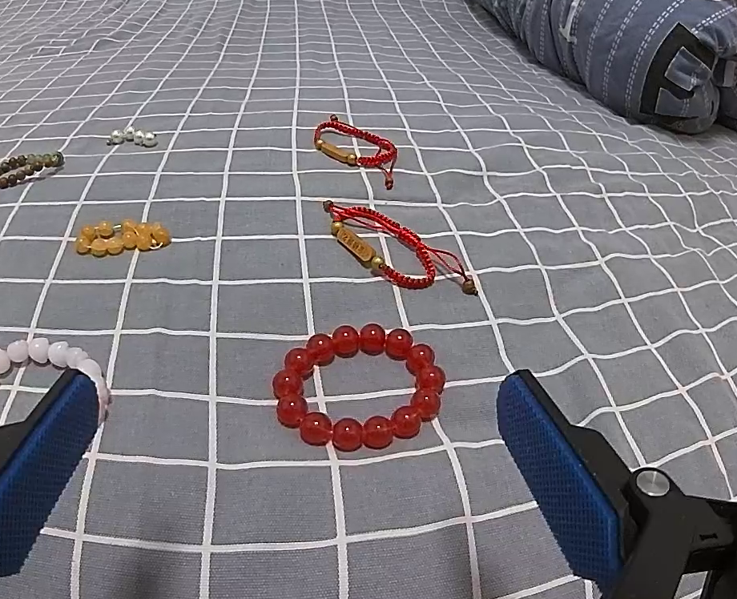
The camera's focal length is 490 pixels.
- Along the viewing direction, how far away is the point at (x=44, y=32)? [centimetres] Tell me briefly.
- The point at (x=44, y=32) is at a depth of 60.5 centimetres.
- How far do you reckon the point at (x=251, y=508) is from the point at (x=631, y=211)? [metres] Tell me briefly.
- Going straight from the point at (x=251, y=508) to the point at (x=631, y=211) covers 0.346 metres.
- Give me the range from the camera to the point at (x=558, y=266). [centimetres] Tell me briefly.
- The point at (x=558, y=266) sits 30.4 centimetres from the camera.
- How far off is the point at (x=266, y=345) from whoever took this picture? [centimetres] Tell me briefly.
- Seen from the camera, the point at (x=266, y=345) lies at a depth of 23.7 centimetres.
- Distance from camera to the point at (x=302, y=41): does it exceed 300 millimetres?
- Yes
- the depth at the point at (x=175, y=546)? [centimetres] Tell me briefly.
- The point at (x=175, y=546) is at a depth of 15.6 centimetres.
